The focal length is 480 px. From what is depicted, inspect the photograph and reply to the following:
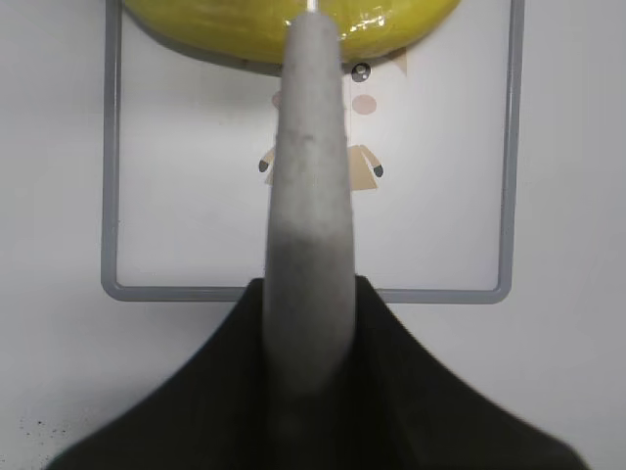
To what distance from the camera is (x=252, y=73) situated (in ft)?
0.85

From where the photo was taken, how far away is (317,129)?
97mm

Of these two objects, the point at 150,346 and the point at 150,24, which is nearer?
the point at 150,24

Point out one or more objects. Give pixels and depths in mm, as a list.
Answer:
- handle [308,196]: 92 mm
- banana [236,29]: 229 mm

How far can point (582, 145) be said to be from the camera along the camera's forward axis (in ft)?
0.91

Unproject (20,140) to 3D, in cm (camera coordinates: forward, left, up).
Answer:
(25.5, 15.5, 4.0)

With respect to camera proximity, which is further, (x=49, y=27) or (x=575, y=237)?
(x=575, y=237)

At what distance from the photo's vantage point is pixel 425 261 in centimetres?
26.9

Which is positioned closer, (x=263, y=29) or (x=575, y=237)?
(x=263, y=29)

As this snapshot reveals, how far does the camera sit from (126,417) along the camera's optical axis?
2.61 inches

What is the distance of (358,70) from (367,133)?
3.4 cm

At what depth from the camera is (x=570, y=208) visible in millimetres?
278

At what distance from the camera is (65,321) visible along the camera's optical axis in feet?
0.85

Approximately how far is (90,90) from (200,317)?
0.14 meters

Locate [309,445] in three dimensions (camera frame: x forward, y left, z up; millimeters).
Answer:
(87, 1, -41)

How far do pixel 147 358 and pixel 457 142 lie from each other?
209 mm

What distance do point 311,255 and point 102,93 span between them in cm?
21.4

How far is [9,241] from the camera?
0.26 metres
